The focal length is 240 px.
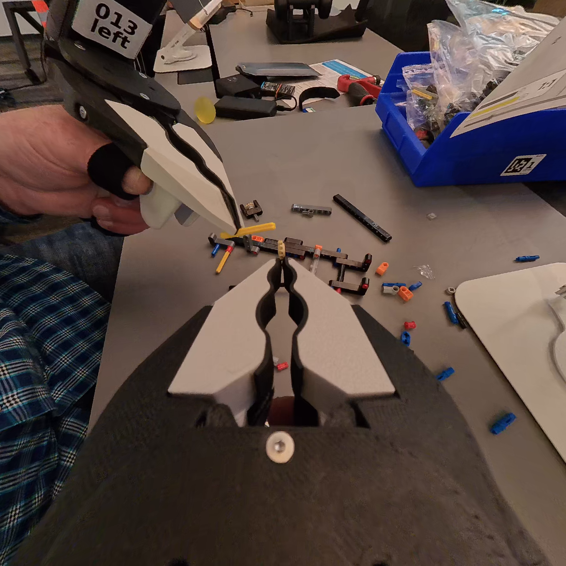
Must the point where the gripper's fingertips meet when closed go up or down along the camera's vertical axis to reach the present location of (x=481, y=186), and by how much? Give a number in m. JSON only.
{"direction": "up", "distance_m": 0.130}

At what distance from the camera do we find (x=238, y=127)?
0.47 metres

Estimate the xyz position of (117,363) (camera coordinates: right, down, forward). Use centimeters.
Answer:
(-15.4, 7.5, 22.1)

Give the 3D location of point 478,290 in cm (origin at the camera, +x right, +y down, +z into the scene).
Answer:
(20.9, 0.8, 25.4)

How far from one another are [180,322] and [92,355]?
11.5cm

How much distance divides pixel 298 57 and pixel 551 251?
848 millimetres

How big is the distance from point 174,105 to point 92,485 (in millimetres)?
227

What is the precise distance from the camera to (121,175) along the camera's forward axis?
147 mm

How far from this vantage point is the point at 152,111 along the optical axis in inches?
6.66

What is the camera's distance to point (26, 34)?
3019 mm

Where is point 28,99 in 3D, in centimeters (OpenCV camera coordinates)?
(-241.0, -173.2, 224.5)

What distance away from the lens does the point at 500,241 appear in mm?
296

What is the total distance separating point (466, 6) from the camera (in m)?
0.29

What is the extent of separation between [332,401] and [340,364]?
0.034 ft

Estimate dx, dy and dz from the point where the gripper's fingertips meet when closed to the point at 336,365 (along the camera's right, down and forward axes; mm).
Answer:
(15, 40, -81)

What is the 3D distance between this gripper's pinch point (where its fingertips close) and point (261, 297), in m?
0.06

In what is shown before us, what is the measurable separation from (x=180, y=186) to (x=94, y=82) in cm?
8.2

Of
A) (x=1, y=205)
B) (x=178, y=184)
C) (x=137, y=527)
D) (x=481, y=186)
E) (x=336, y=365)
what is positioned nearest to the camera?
(x=137, y=527)

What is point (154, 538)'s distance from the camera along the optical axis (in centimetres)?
3.8

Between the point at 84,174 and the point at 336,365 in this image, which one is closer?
the point at 336,365

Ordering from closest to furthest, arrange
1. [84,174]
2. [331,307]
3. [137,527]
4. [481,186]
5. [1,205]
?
[137,527], [331,307], [84,174], [1,205], [481,186]

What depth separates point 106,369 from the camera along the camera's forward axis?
0.22 metres

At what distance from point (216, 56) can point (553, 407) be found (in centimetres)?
109.1

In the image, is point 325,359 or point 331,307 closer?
point 325,359

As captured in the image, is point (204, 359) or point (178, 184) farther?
point (178, 184)

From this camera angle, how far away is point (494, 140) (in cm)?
29.2

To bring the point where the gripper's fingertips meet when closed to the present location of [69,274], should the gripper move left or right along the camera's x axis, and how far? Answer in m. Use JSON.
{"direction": "left", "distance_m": 0.264}
